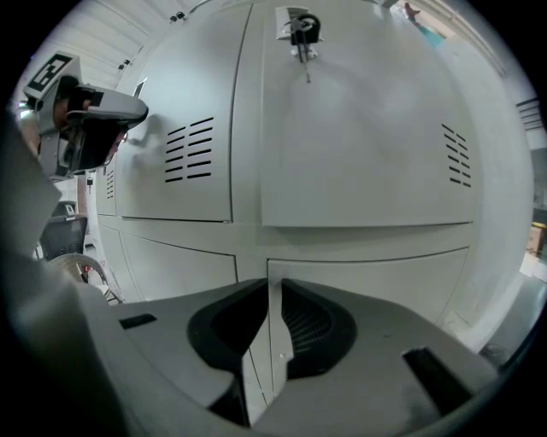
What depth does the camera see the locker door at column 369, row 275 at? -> 88 millimeters
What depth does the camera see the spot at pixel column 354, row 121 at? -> 66 millimeters
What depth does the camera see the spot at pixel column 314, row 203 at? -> 78 millimeters
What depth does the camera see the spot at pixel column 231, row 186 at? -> 104 millimeters
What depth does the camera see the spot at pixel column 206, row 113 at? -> 99 millimeters
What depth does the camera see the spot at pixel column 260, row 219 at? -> 102 millimeters
